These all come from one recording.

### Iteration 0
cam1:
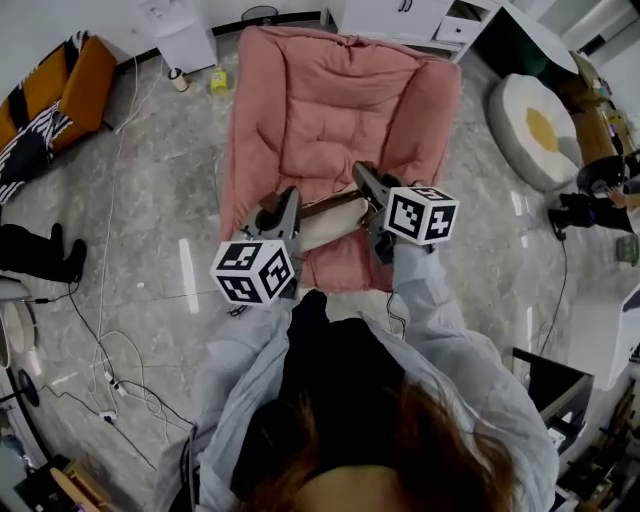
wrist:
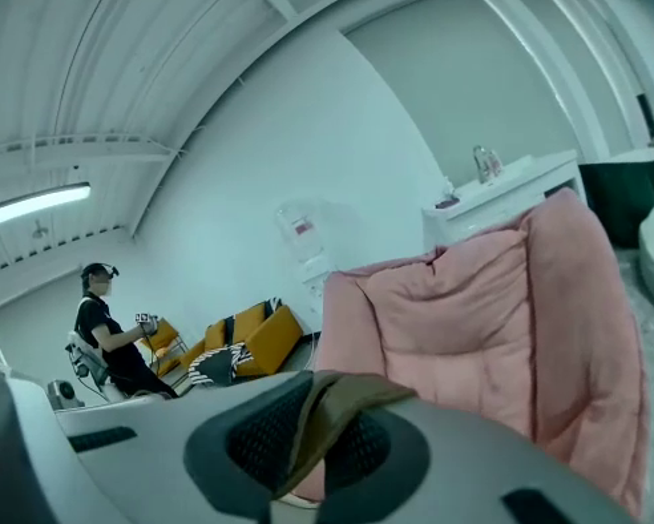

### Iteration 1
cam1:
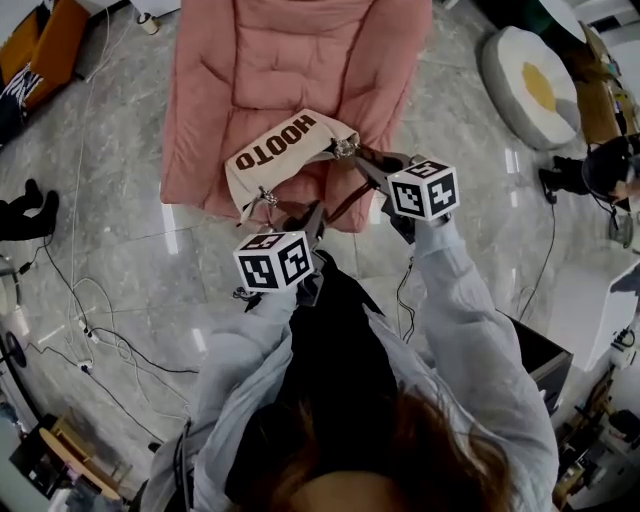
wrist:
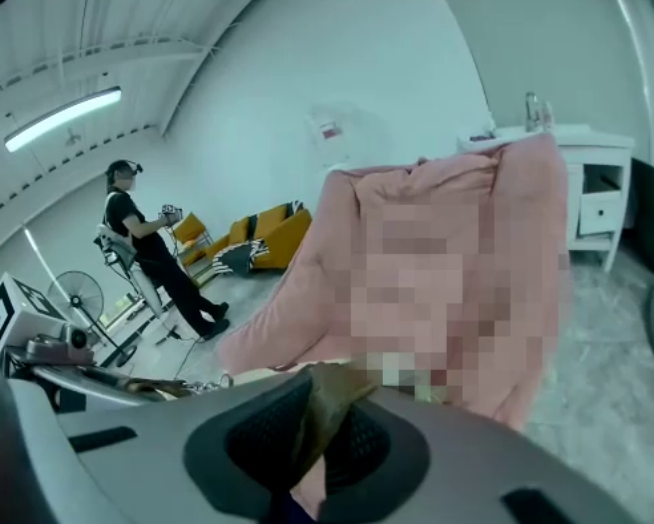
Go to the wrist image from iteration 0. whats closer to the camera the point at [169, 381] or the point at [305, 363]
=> The point at [305, 363]
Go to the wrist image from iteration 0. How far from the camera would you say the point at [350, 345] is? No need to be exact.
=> ~47 cm
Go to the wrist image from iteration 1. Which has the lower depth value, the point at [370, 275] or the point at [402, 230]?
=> The point at [402, 230]
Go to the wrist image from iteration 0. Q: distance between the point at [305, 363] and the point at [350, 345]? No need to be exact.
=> ~143 cm
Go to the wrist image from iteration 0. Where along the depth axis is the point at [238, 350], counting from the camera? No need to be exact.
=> ~178 cm
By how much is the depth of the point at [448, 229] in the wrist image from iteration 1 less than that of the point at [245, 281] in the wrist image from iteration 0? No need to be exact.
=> 171 cm
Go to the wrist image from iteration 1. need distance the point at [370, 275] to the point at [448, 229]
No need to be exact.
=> ~25 cm
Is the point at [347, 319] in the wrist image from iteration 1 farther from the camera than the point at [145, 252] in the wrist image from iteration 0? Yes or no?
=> No
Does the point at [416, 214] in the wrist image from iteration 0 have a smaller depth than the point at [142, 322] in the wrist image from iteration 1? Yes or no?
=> Yes
